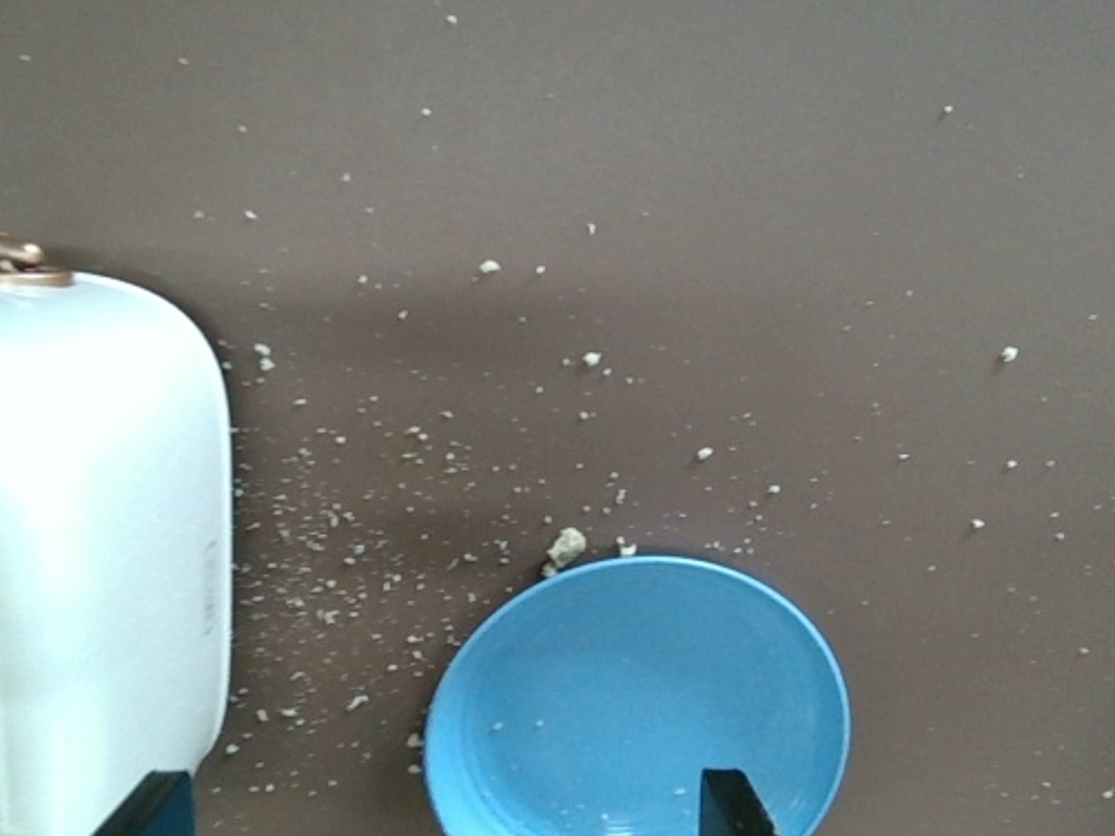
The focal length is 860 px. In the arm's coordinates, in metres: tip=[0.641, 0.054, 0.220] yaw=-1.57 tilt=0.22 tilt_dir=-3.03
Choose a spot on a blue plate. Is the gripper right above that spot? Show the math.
Blue plate: pixel (639, 735)
Spot straight below the gripper: (465, 451)
Error right in the image ≈ 0.080 m
Error up in the image ≈ -0.144 m
Image right, in the arm's axes = (cos(yaw), sin(yaw)) = (cos(-1.57), sin(-1.57)) = (0.001, -1.000)
Image up, in the arm's axes = (-sin(yaw), cos(yaw)) = (1.000, 0.001)
Move = error right × image right + error up × image up = 0.080 × (0.001, -1.000) + (-0.144) × (1.000, 0.001) = (-0.144, -0.080) m
Target = tip + move = (0.641, 0.054) + (-0.144, -0.080) = (0.497, -0.026) m
Distance to move = √((-0.144)² + (-0.080)²) = 0.165 m
Lined up (within 0.02 m)? 0.165 ≥ 0.02, so no
